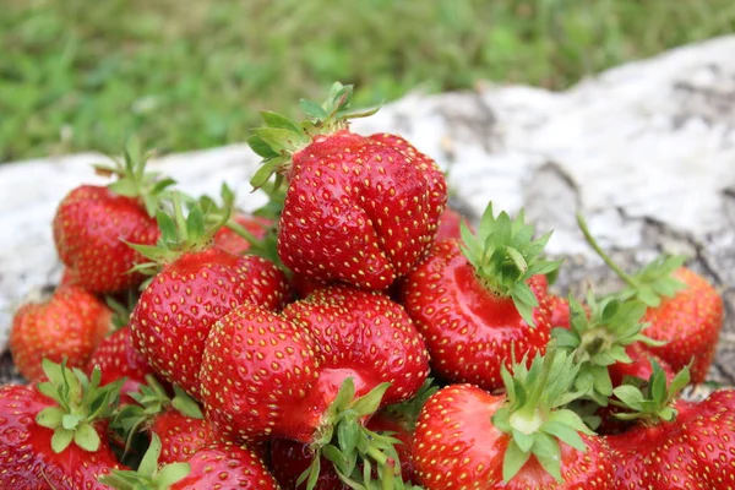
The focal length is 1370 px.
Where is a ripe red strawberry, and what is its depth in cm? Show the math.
Location: (312, 370)
Opposite edges: (202, 385), (425, 353)
Size in pixels = sqrt((425 - 202)**2 + (385 - 353)**2) = 225 px
Real size ~ 5.2 cm
Depth = focal length * real size / size in pixels = 1370 * 5.2 / 225 = 31.7 cm
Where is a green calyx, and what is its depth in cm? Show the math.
Location: (540, 413)
Opposite edges: (508, 480), (550, 346)
Size in pixels = sqrt((550 - 508)**2 + (480 - 346)**2) = 140 px
Real size ~ 3.2 cm
Depth = focal length * real size / size in pixels = 1370 * 3.2 / 140 = 31.3 cm
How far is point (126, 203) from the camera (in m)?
0.393
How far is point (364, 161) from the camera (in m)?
0.333
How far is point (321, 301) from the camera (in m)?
0.335
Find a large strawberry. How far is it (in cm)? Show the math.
Location: (349, 196)
Opposite edges: (271, 113), (410, 267)
Size in pixels = sqrt((410 - 271)**2 + (267 - 113)**2) = 207 px
Real size ~ 5.1 cm
Depth = focal length * real size / size in pixels = 1370 * 5.1 / 207 = 33.8 cm
